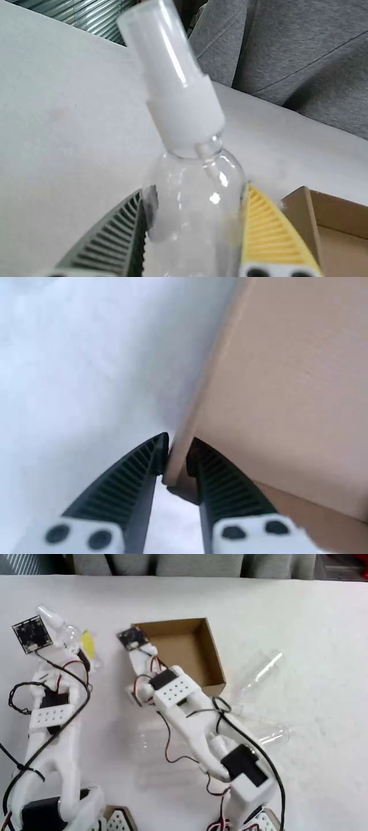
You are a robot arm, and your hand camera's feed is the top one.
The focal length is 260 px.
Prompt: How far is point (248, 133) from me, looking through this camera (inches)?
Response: 12 inches

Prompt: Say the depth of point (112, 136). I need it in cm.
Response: 27 centimetres

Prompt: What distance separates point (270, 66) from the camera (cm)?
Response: 38 centimetres

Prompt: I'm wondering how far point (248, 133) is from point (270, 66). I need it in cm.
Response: 13 centimetres

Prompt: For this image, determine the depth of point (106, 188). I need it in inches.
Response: 9 inches

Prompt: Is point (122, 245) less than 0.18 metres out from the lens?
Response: yep

